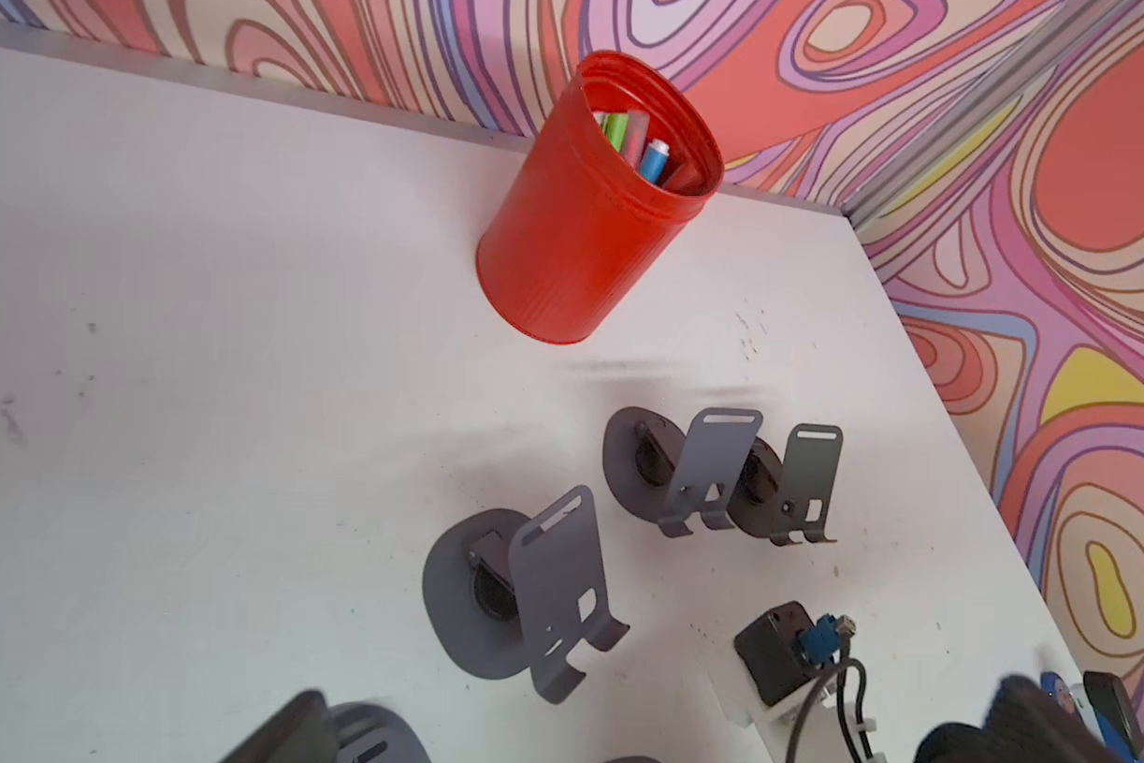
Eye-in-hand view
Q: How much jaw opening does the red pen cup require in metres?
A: 0.097
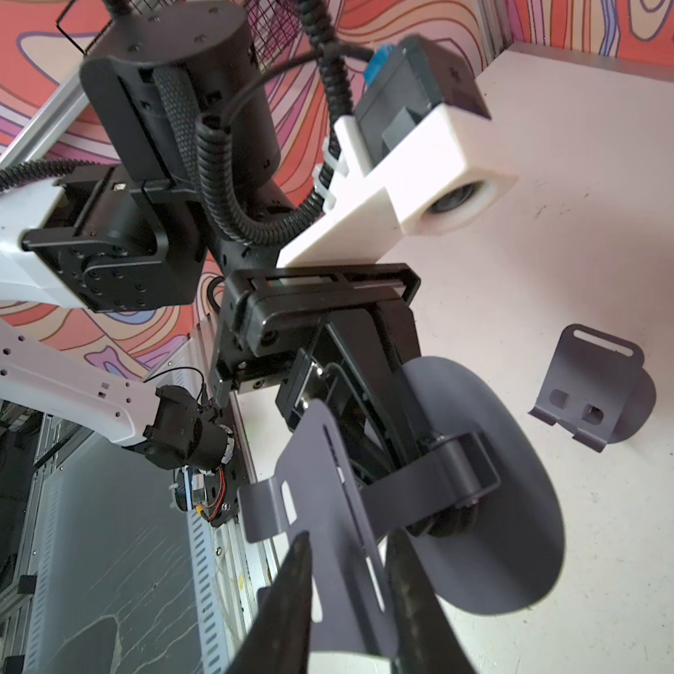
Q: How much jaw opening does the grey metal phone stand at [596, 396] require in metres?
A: 0.097
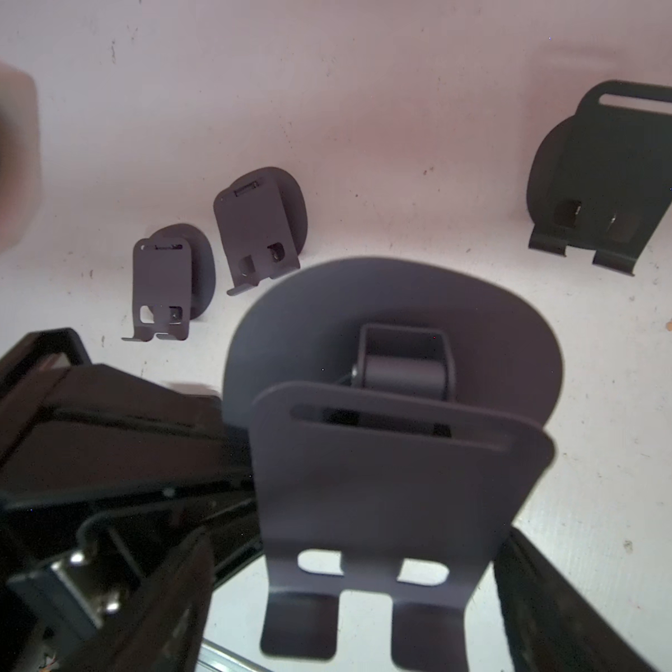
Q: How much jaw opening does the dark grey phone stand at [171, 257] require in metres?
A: 0.071
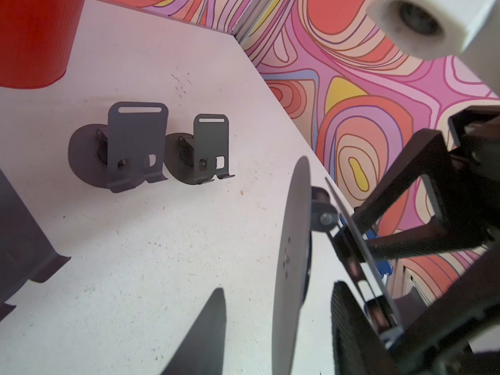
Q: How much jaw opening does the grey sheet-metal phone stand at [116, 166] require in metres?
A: 0.100
